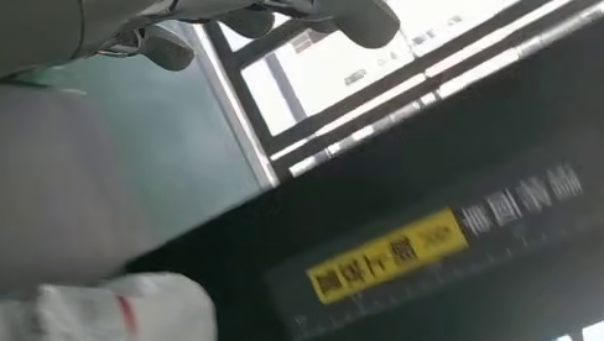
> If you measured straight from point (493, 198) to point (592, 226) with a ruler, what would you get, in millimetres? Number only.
47
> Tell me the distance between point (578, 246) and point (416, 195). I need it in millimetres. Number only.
81
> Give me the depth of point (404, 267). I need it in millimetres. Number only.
304
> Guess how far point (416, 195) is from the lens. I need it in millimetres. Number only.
302
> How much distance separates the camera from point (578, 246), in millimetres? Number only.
277
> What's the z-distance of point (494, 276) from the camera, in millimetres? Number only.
289
